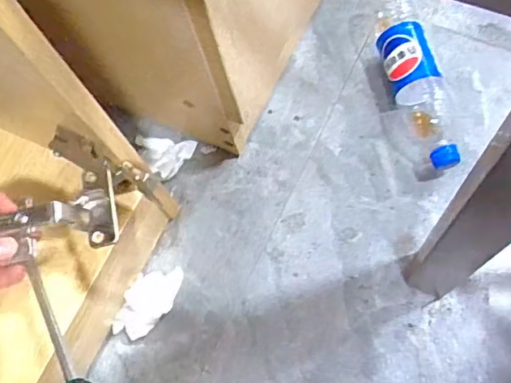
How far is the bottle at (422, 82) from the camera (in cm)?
60.8
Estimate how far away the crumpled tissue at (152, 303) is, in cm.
56.4
